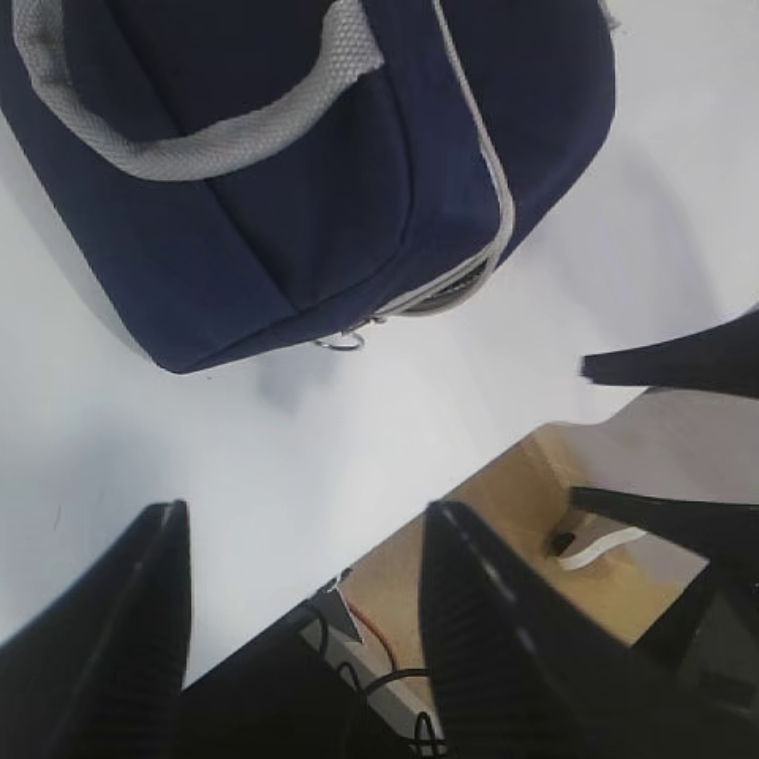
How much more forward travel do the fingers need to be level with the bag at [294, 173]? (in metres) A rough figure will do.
0.13 metres

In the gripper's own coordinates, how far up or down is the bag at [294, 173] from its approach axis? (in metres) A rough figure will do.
up 0.04 metres

